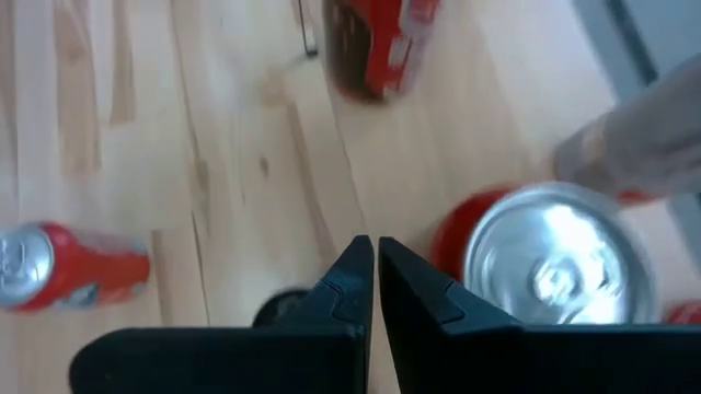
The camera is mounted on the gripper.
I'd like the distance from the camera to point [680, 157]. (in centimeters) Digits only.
15.0
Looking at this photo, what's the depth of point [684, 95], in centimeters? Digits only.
14.3
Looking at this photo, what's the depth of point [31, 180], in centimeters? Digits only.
37.8
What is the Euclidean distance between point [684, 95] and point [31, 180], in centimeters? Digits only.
53.2
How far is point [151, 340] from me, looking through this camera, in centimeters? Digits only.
3.4
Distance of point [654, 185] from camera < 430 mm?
Yes.
